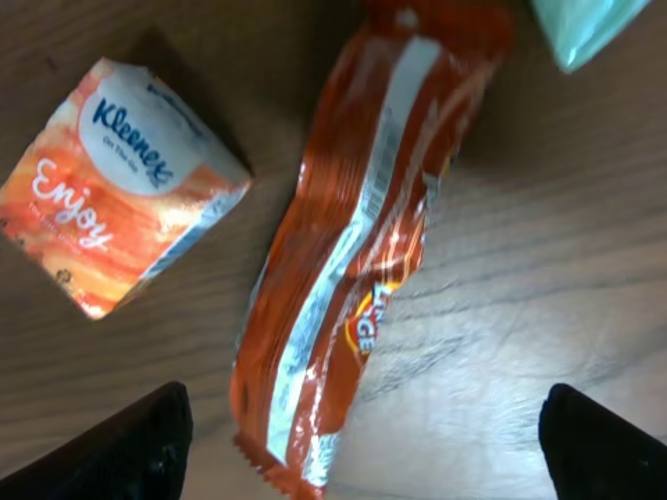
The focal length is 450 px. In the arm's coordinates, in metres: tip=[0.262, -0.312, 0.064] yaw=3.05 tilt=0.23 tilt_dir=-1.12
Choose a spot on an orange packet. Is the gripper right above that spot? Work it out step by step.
Orange packet: at (125, 181)
Spot straight below the gripper: (377, 323)
Error right in the picture ≈ -0.076 m
Error up in the picture ≈ 0.041 m
Picture right, in the arm's axes = (cos(yaw), sin(yaw)) = (cos(3.05), sin(3.05)) = (-0.996, 0.091)
Picture up, in the arm's axes = (-sin(yaw), cos(yaw)) = (-0.091, -0.996)
Move = error right · picture right + error up · picture up = -0.076 · (-0.996, 0.091) + 0.041 · (-0.091, -0.996) = (0.072, -0.048) m
Target = tip + move = (0.262, -0.312) + (0.072, -0.048) = (0.334, -0.360) m
Distance to move = √(0.072² + (-0.048)²) = 0.087 m
Lined up (within 0.02 m)? 0.087 ≥ 0.02, so no
